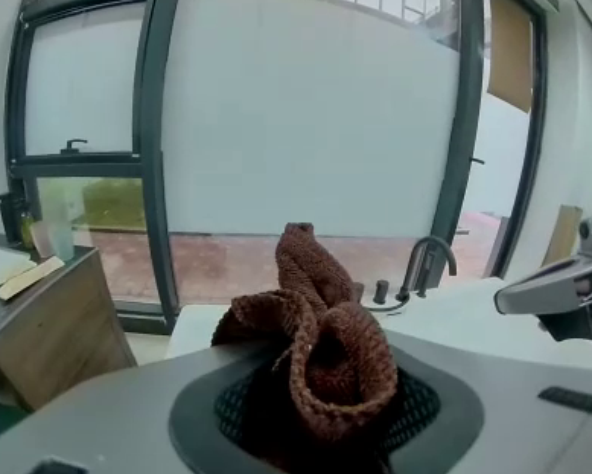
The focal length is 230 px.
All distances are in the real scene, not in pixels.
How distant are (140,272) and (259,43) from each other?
4.295ft

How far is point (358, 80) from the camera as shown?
3.099 ft

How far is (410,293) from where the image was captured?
871 mm

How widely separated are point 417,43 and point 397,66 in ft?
0.669

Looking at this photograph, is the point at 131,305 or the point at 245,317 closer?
the point at 245,317

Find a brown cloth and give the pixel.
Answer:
[323, 342]

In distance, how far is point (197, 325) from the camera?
0.664m

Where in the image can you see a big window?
[285, 92]

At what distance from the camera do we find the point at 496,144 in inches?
46.05

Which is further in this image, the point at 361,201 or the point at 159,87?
the point at 361,201

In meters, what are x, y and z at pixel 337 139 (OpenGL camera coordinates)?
(0.197, 0.478, -1.051)

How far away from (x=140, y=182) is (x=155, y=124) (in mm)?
290

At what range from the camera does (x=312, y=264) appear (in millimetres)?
109

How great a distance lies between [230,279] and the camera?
126.7 cm

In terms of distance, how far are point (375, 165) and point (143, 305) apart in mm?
1546

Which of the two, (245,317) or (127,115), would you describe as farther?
(127,115)

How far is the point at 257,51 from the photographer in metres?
0.840

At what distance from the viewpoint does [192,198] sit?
1060 millimetres

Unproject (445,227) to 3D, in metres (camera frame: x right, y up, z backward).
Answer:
(0.950, 0.049, -1.292)
